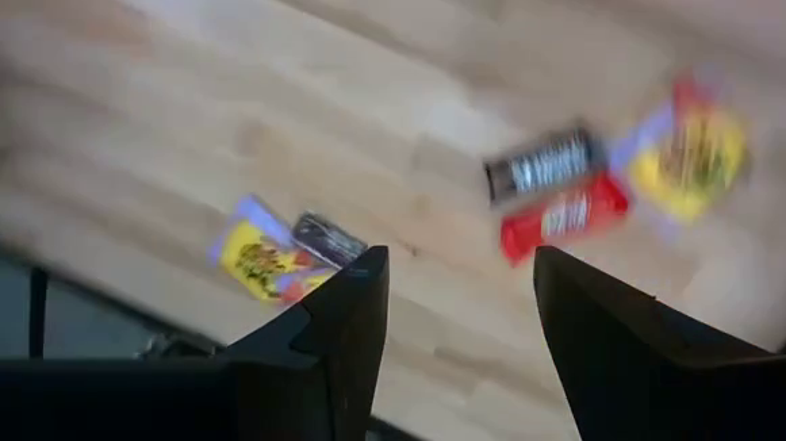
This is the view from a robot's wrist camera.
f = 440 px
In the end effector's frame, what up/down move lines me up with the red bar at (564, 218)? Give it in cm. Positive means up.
-6.5

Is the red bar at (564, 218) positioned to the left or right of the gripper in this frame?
right

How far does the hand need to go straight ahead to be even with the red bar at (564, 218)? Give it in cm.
18.0

